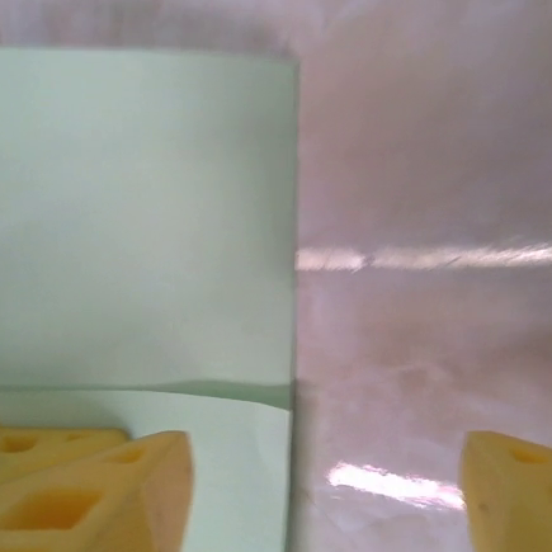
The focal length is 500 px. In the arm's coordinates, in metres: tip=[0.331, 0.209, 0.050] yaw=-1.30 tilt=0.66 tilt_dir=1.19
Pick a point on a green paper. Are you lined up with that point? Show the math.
Green paper: at (236, 527)
Going straight down, the gripper lands at: (414, 392)
Gap right in the image: about -0.063 m
Gap up in the image: about -0.057 m
Image right, in the arm's axes = (cos(yaw), sin(yaw)) = (cos(-1.30), sin(-1.30)) = (0.267, -0.964)
Image up, in the arm's axes = (-sin(yaw), cos(yaw)) = (0.964, 0.267)
Move = gap right * image right + gap up * image up = -0.063 * (0.267, -0.964) + (-0.057) * (0.964, 0.267) = (-0.072, 0.046) m
Goal = tip + move = (0.331, 0.209) + (-0.072, 0.046) = (0.259, 0.255) m
Length of the move = sqrt((-0.072)^2 + 0.046^2) = 0.085 m
Lined up (within 0.02 m)? 0.085 >= 0.02, so no
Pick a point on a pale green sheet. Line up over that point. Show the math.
Pale green sheet: at (185, 268)
Going straight down, the gripper lands at: (414, 392)
Gap right in the image: about -0.080 m
Gap up in the image: about 0.029 m
Image right, in the arm's axes = (cos(yaw), sin(yaw)) = (cos(-1.30), sin(-1.30)) = (0.267, -0.964)
Image up, in the arm's axes = (-sin(yaw), cos(yaw)) = (0.964, 0.267)
Move = gap right * image right + gap up * image up = -0.080 * (0.267, -0.964) + 0.029 * (0.964, 0.267) = (0.007, 0.085) m
Goal = tip + move = (0.331, 0.209) + (0.007, 0.085) = (0.338, 0.294) m
Length of the move = sqrt(0.007^2 + 0.085^2) = 0.085 m
Lined up to begin with (within 0.02 m)? 0.085 >= 0.02, so no
